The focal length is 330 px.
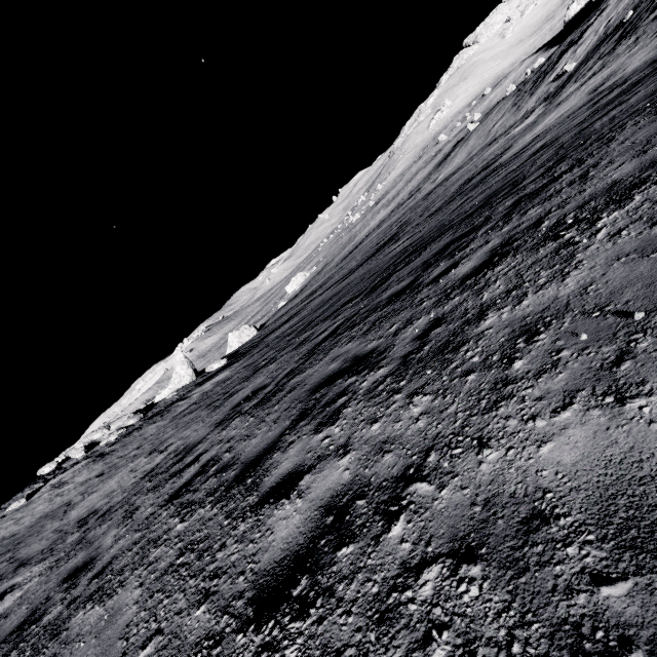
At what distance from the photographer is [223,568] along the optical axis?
8.82 ft

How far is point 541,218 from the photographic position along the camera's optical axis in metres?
4.46

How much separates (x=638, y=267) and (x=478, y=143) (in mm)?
42230

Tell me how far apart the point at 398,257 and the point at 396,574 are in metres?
10.7

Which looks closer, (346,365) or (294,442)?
(294,442)

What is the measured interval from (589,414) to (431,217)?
1630 cm

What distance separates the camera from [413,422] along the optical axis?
252cm

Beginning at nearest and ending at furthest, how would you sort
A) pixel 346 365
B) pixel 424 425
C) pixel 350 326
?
pixel 424 425 < pixel 346 365 < pixel 350 326

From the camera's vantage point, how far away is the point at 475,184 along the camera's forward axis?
15273 mm

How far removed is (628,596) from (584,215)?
378 cm

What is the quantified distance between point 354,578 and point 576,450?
1287 millimetres

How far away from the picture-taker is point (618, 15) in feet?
80.1

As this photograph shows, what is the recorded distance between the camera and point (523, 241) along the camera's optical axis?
4.18m

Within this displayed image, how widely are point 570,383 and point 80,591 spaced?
21.8 ft

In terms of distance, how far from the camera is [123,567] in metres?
4.31

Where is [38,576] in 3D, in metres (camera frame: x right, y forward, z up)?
(-6.37, 7.21, -5.44)

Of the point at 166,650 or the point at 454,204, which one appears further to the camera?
the point at 454,204

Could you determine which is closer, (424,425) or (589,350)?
(589,350)

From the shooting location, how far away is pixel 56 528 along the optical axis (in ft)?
31.8

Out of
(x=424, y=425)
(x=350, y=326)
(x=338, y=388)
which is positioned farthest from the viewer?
(x=350, y=326)

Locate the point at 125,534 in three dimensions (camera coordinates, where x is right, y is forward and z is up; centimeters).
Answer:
(-339, 549, -344)

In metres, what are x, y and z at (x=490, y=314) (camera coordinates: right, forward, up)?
(1.54, 3.13, 0.13)

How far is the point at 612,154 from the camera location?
4691 millimetres
